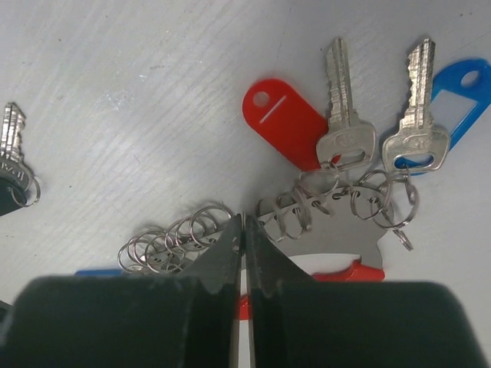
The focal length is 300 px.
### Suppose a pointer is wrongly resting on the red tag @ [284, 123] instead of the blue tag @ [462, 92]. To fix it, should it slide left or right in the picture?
right

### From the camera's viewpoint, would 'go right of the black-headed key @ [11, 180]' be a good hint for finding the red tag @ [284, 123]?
yes

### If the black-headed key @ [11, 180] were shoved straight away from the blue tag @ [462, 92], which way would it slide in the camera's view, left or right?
left

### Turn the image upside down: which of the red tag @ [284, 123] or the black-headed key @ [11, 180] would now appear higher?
the black-headed key

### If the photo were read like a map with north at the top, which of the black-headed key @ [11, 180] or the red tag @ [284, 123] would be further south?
the black-headed key

